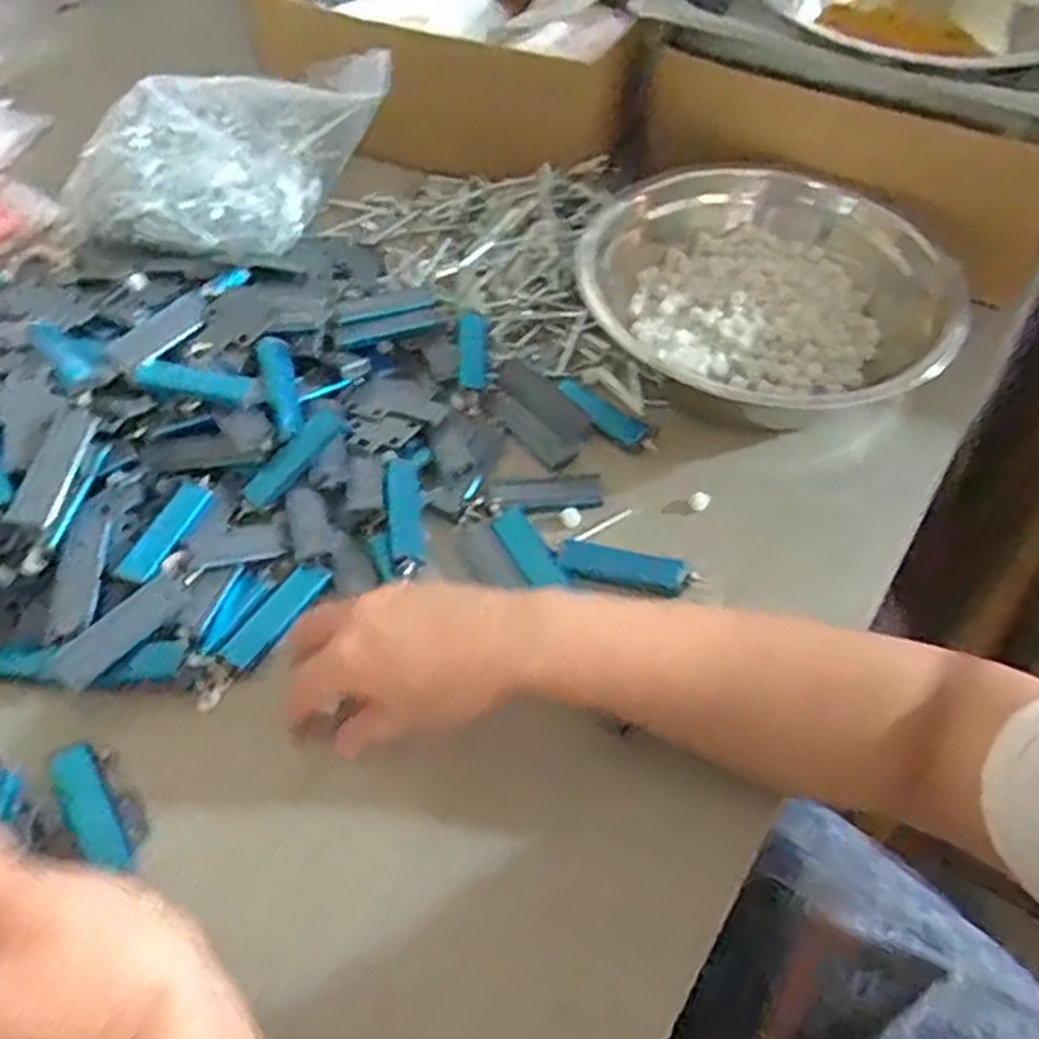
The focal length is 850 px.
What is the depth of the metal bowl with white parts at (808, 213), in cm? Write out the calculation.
Edge pixels: (576, 287), (969, 289)
True size ≈ 27.9 cm
Size in pixels = √((969 - 576)² + (289 - 287)²) = 393 px
Distance from the camera = focal length · true size / size in pixels = 850 · 27.9 / 393 = 60.3 cm
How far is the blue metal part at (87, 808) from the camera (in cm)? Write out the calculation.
Edge pixels: (67, 747), (114, 873)
True size ≈ 6.7 cm
Size in pixels = √((114 - 67)² + (873 - 747)²) = 134 px
Distance from the camera = focal length · true size / size in pixels = 850 · 6.7 / 134 = 42.5 cm
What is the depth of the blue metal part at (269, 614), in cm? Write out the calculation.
Edge pixels: (323, 565), (230, 666)
True size ≈ 7.8 cm
Size in pixels = √((323 - 230)² + (666 - 565)²) = 137 px
Distance from the camera = focal length · true size / size in pixels = 850 · 7.8 / 137 = 48.4 cm
